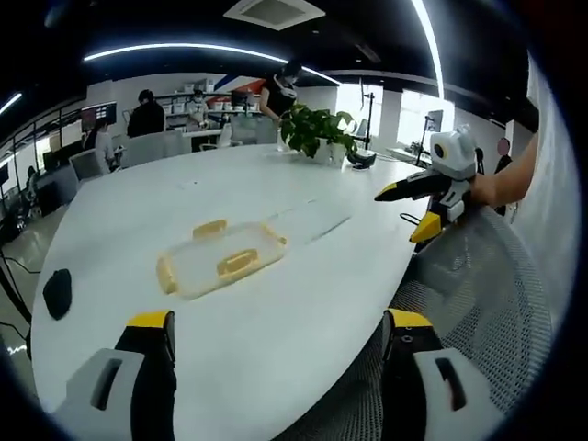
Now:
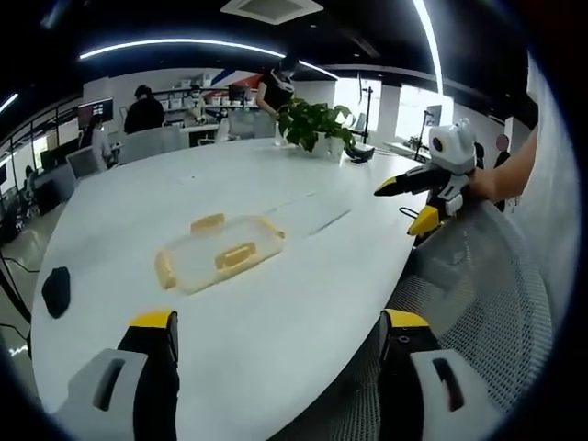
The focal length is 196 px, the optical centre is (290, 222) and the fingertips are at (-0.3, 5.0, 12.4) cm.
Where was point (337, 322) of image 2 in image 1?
[339, 326]
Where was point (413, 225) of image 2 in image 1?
[415, 232]
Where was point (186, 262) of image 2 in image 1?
[188, 267]
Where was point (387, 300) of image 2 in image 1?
[388, 305]
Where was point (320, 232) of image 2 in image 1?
[321, 238]
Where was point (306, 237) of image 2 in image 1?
[308, 243]
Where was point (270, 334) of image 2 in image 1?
[271, 340]
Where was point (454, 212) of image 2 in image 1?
[455, 219]
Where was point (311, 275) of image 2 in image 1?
[313, 280]
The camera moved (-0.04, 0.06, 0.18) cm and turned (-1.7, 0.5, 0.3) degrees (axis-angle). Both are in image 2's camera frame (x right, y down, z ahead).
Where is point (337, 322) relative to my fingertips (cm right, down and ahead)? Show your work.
Same point in image 1: (339, 326)
Lens distortion: too large to triangulate
Estimated depth ≈ 19.2 cm
Right of the camera ≈ 5.3 cm
Down from the camera ≈ 11.0 cm
Offset = (right, down, depth) - fingertips = (5.3, 11.0, 19.2) - (-0.3, 5.0, 12.4) = (5.6, 6.0, 6.8) cm
Between the fingers? no
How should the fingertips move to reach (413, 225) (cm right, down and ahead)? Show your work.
Same point in image 1: (415, 232)
Lens distortion: too large to triangulate
Estimated depth ≈ 22.6 cm
Right of the camera ≈ 16.8 cm
Down from the camera ≈ 0.4 cm
Offset = (right, down, depth) - fingertips = (16.8, 0.4, 22.6) - (-0.3, 5.0, 12.4) = (17.1, -4.6, 10.2) cm
Between the fingers? no
